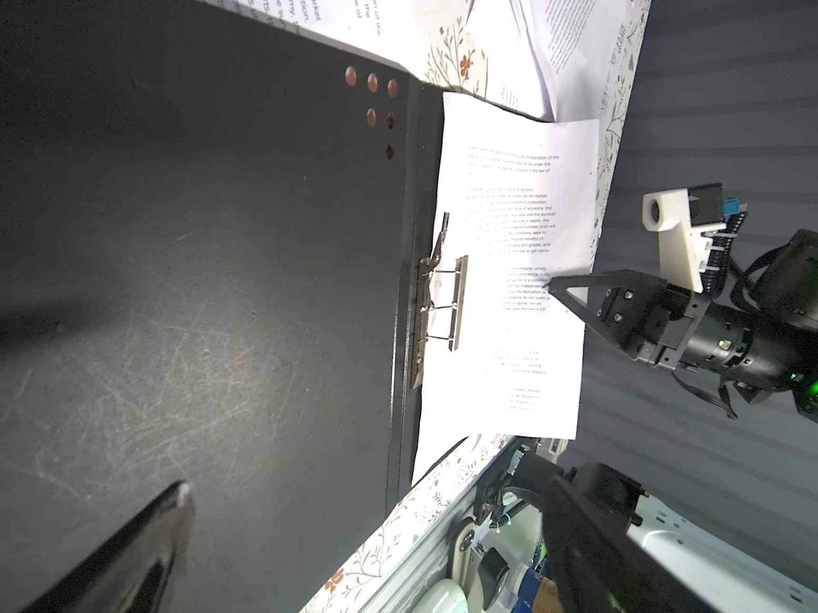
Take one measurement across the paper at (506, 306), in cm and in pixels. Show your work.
Real size ≈ 28.9 cm
Edges: (497, 432), (522, 117)
Size in the image = √((522 - 497)² + (432 - 117)²) = 316 px
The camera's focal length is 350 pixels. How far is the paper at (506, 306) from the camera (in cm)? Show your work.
Distance from the camera = focal length × real size / size in the image = 350 × 28.9 / 316 = 32.0 cm
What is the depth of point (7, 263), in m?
0.103
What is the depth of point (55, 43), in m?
0.100
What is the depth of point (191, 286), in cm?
14.1
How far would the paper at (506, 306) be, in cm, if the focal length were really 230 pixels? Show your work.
Distance from the camera = focal length × real size / size in the image = 230 × 28.9 / 316 = 21.0 cm
